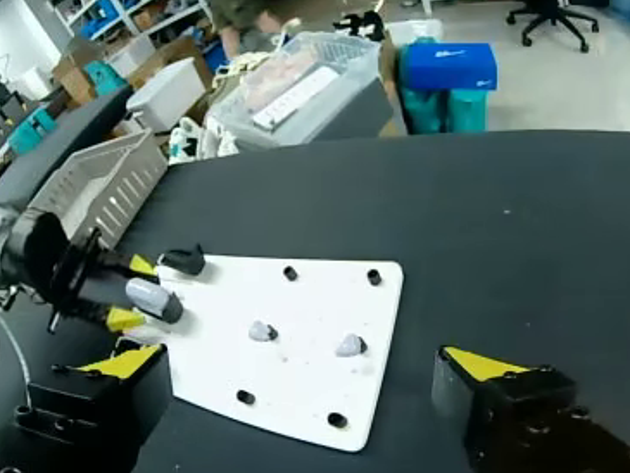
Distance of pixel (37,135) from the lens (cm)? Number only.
166.4
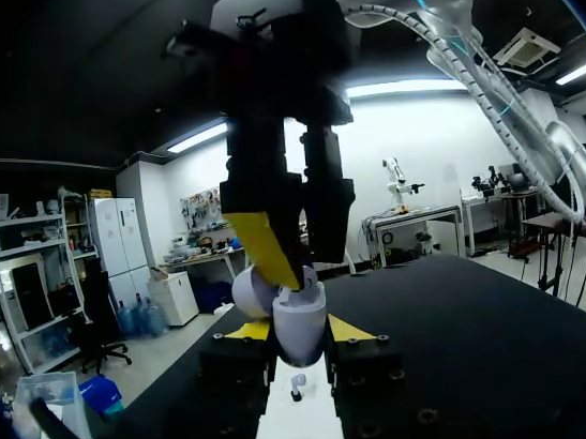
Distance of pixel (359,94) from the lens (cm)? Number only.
265.7
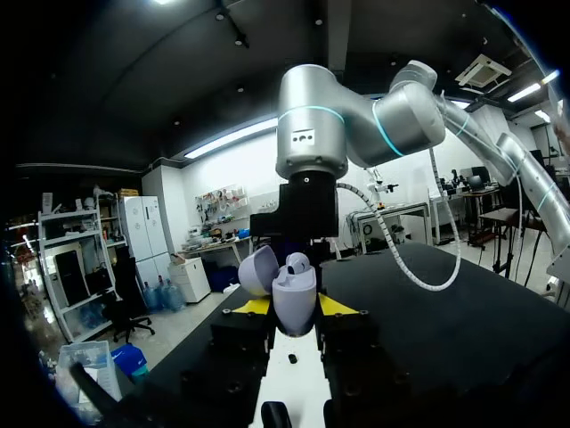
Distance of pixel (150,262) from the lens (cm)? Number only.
239.4
